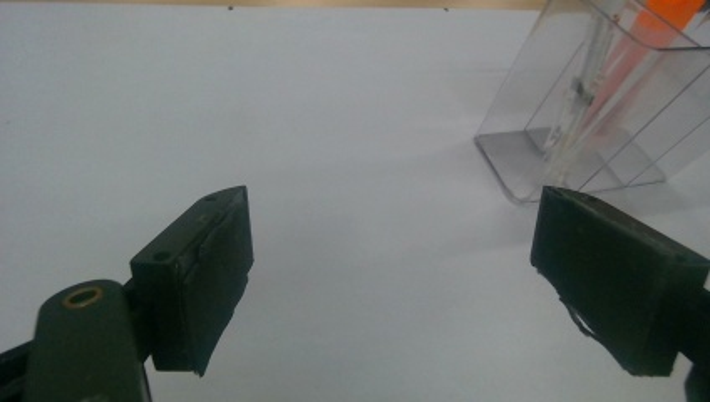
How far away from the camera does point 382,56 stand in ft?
0.95

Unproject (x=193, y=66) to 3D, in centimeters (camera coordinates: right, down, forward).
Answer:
(-11.2, -9.3, 25.0)

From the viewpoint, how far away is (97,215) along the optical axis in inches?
6.84

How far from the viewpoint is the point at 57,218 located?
0.17 m

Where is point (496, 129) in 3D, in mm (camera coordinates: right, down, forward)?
(94, -47, 240)

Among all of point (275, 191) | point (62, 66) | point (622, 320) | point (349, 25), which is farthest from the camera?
point (349, 25)

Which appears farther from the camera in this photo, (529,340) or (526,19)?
(526,19)

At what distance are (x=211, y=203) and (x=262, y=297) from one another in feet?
0.28

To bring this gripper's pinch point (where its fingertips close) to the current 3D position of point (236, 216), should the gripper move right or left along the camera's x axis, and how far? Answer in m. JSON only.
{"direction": "left", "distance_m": 0.038}

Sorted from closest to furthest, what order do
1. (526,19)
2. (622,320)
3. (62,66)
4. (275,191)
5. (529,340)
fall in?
(622,320) < (529,340) < (275,191) < (62,66) < (526,19)

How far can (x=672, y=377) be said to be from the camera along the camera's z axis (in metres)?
0.16

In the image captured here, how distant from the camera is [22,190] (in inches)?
6.94

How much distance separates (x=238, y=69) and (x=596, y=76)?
0.703ft

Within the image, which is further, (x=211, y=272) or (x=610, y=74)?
(x=610, y=74)

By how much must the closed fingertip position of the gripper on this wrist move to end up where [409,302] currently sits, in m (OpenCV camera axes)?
(0.016, 0.045, 0.058)

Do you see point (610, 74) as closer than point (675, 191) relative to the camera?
Yes

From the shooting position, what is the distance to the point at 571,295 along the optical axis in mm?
86

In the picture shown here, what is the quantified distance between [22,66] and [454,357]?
302 millimetres

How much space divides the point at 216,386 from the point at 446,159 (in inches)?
6.81

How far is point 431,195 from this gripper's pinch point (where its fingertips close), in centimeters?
10.4

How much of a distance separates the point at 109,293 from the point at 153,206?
0.434ft

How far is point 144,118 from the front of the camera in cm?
21.5

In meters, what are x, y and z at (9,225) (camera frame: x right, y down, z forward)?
(-0.158, 0.011, 0.165)

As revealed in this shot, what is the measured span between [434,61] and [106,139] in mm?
239

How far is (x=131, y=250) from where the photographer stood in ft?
0.55

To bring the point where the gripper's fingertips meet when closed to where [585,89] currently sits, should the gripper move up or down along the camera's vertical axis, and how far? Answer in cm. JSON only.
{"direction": "up", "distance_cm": 5.3}

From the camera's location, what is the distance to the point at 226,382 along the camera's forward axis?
0.458ft
